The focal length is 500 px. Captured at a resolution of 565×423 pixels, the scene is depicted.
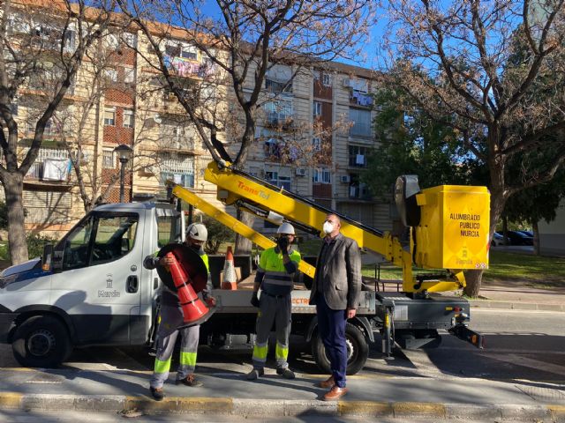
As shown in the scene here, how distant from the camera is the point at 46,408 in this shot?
4.73 meters

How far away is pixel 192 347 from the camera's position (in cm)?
517

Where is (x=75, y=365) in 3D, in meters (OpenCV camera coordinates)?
(-2.58, 1.92, 6.20)

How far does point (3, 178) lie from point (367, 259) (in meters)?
10.2

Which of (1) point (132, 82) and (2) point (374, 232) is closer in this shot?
(2) point (374, 232)

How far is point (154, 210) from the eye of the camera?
241 inches

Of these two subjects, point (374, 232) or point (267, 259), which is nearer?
point (267, 259)

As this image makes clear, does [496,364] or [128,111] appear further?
[128,111]

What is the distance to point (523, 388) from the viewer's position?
5.41m

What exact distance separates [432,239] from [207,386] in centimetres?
314

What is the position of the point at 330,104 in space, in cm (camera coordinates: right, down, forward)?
(387, -862, 3991)

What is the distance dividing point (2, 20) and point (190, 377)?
476 inches

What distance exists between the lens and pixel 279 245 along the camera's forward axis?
18.6 feet

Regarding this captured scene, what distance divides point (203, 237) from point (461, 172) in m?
25.9

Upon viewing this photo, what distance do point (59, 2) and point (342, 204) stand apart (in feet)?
93.7

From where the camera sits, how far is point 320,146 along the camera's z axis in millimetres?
21016

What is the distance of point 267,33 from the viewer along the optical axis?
40.7ft

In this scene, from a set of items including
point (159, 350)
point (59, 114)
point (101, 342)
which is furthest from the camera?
point (59, 114)

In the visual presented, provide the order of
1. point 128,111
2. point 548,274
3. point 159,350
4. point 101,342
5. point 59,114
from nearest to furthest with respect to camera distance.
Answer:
point 159,350 → point 101,342 → point 548,274 → point 59,114 → point 128,111

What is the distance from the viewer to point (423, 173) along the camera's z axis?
3042cm

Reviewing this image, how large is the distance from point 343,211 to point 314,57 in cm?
2769

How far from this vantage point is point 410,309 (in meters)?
6.28

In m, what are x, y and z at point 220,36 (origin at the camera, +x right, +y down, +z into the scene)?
(-1.79, -5.03, 14.27)
